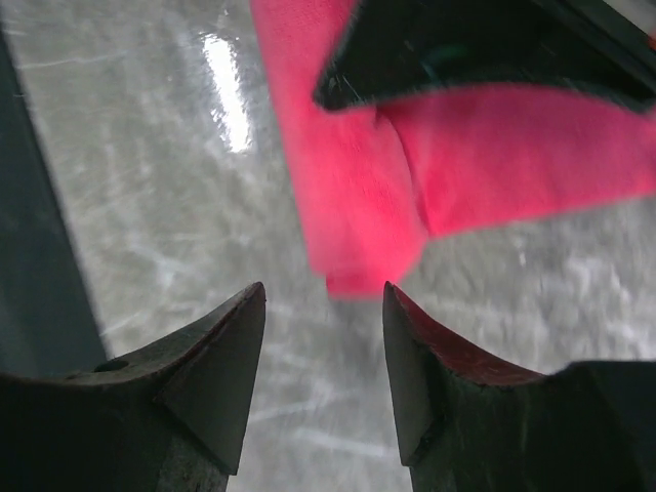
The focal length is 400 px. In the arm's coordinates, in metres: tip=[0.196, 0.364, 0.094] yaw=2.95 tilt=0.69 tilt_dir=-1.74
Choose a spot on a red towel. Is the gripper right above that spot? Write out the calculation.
Red towel: pixel (393, 176)
Spot straight below the gripper: (330, 248)
Offset right in the picture ≈ 0.032 m
Offset up in the picture ≈ 0.042 m
Picture right, in the arm's axes = (cos(yaw), sin(yaw)) = (cos(2.95), sin(2.95)) = (-0.982, 0.190)
Picture up, in the arm's axes = (-sin(yaw), cos(yaw)) = (-0.190, -0.982)
Move = offset right × picture right + offset up × picture up = 0.032 × (-0.982, 0.190) + 0.042 × (-0.190, -0.982) = (-0.039, -0.035) m
New position = tip + move = (0.196, 0.364) + (-0.039, -0.035) = (0.157, 0.329) m
Length of the move = √((-0.039)² + (-0.035)²) = 0.052 m
Lined up (within 0.02 m)? 0.052 ≥ 0.02, so no
